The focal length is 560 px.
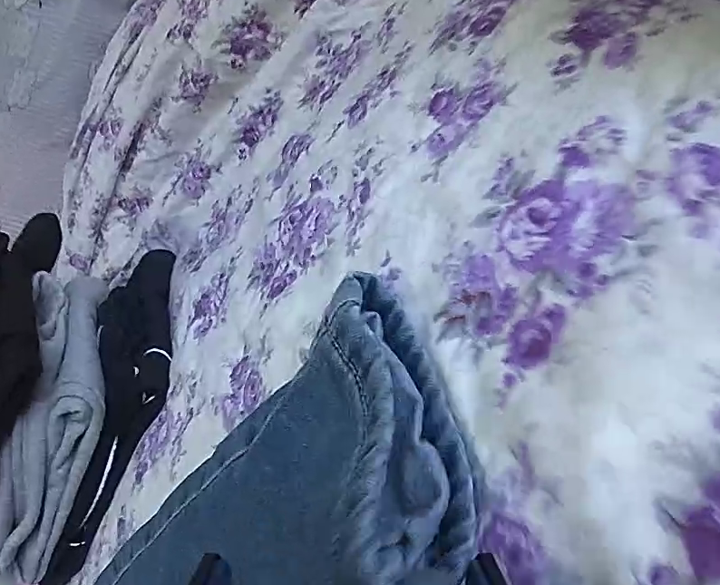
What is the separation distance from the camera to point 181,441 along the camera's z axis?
291 millimetres

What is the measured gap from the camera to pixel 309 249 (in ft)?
0.89

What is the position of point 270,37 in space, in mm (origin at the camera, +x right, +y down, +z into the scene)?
(-73, -225, 446)

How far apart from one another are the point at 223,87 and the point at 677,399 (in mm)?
468

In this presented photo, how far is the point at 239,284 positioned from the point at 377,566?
0.23 m

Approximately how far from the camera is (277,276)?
28.7 centimetres

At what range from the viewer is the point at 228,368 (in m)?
0.29

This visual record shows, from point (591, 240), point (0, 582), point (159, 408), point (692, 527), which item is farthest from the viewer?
point (0, 582)

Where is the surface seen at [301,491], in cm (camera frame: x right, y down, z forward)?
(-1.9, 6.4, 17.4)

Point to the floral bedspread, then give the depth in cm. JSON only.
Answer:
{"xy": [665, 370], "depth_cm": 10.4}

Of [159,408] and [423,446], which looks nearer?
[423,446]

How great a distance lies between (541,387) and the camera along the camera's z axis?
12.9cm

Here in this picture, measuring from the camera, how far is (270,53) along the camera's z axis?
17.67 inches

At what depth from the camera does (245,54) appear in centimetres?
45.6

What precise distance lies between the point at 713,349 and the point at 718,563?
0.138ft

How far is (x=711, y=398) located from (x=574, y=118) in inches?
4.06

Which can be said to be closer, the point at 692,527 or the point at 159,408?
the point at 692,527

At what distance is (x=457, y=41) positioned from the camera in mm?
251
